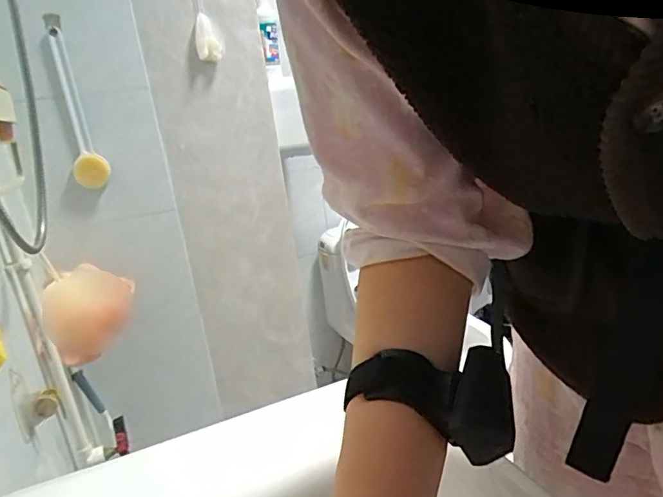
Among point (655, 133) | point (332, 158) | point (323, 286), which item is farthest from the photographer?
point (323, 286)

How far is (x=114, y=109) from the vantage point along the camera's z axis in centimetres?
118.8

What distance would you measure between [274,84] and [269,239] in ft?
1.372

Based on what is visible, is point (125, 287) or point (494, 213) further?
point (125, 287)

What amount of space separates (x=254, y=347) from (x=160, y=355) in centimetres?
25.8

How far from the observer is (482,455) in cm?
28.2

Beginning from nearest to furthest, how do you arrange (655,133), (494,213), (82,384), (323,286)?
(655,133)
(494,213)
(82,384)
(323,286)

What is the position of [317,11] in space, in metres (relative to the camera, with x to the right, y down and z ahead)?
(-0.007, -0.124, 0.261)

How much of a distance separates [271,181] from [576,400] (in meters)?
1.008

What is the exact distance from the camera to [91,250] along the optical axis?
1.105 meters

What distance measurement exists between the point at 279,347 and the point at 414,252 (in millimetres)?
1144

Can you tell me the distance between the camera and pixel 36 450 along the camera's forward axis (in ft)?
2.907

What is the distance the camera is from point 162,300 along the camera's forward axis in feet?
4.119

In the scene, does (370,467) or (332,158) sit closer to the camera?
(370,467)

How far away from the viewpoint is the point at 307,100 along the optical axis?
0.326m

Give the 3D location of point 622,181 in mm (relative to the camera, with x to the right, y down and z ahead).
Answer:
(131, -30, 224)

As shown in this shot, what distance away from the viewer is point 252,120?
1.291 m

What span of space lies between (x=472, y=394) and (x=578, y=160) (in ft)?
0.478

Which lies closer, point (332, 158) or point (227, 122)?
point (332, 158)

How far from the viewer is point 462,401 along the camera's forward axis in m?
0.293

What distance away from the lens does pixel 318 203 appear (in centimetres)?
175.1

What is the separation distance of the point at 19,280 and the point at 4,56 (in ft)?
1.279

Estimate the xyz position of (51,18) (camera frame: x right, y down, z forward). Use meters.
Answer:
(-0.600, -0.493, 1.065)
